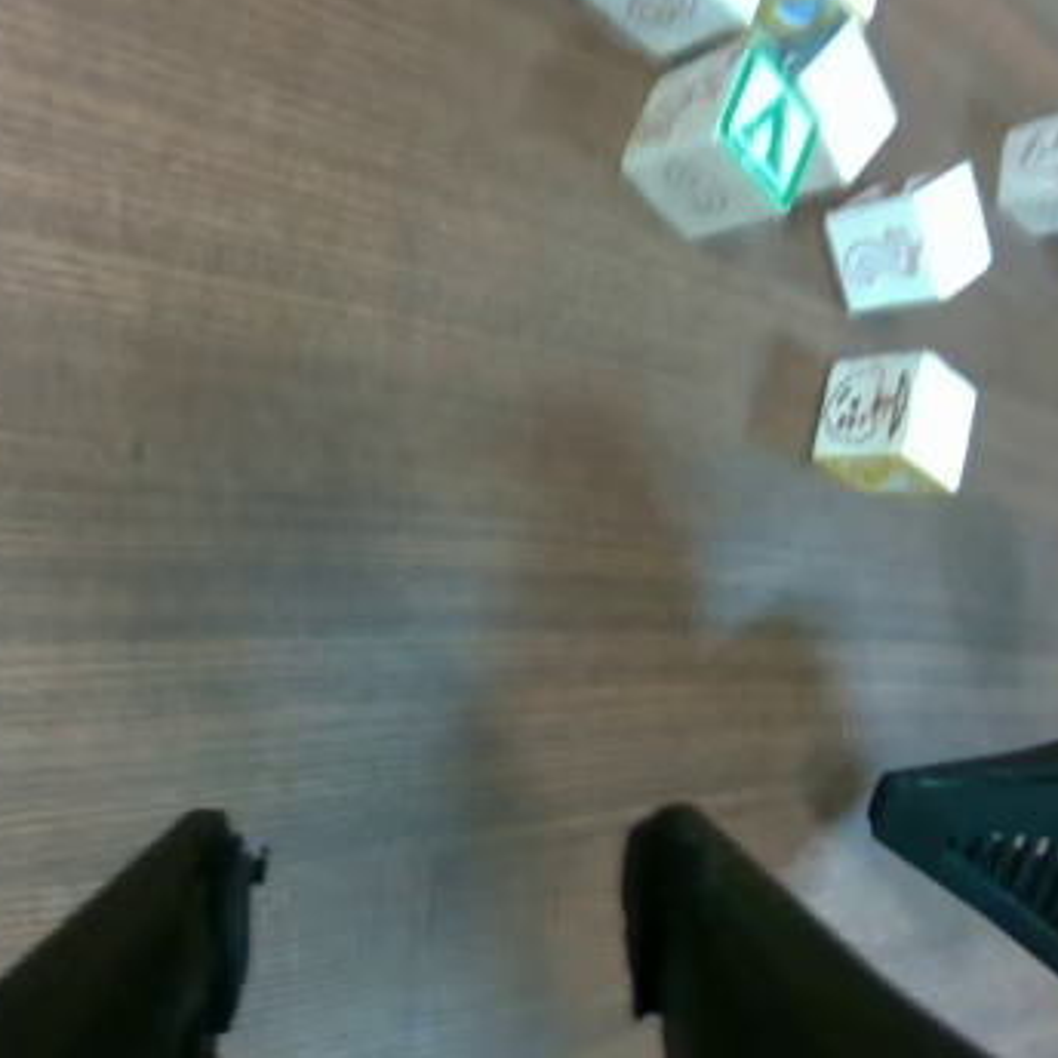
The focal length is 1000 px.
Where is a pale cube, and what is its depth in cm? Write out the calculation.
Pixel: (893, 432)
Opposite edges: (824, 409), (969, 433)
Apparent size = sqrt((969 - 824)^2 + (433 - 409)^2) = 147 px
True size ≈ 4.2 cm
Depth = focal length * true size / apparent size = 1000 * 4.2 / 147 = 28.6 cm
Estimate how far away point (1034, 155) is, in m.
0.339
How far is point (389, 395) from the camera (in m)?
0.210
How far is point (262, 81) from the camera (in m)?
0.194
